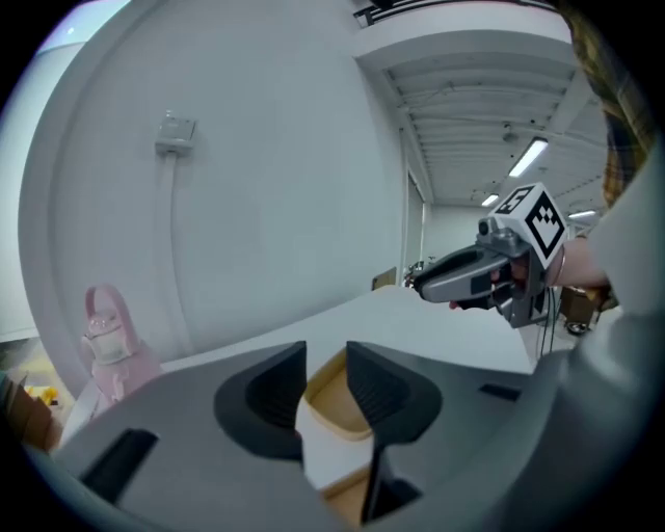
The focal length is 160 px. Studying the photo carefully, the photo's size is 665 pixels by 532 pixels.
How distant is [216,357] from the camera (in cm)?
26.9

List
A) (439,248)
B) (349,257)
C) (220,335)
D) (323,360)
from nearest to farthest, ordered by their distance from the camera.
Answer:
(323,360)
(220,335)
(349,257)
(439,248)

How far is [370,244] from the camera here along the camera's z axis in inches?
40.73

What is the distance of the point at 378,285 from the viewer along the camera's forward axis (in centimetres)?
123.3

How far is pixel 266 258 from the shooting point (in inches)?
17.53

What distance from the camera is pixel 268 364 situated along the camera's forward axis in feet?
0.215

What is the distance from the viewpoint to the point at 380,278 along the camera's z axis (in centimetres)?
125.6

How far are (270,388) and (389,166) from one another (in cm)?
164.1

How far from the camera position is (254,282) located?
0.418 m

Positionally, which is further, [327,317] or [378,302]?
[378,302]

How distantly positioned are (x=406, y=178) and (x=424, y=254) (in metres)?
3.706

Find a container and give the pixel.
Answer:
[335,400]

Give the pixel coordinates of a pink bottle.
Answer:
(105, 344)

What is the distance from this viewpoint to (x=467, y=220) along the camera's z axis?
3962mm

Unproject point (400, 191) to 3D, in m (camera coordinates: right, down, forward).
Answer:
(0.795, -0.843, 1.617)

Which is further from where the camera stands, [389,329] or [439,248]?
[439,248]

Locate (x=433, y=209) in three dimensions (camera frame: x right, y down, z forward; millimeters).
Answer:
(3499, -1902, 4627)

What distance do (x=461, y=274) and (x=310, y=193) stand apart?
1.806ft

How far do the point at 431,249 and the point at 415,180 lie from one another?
252.4 centimetres
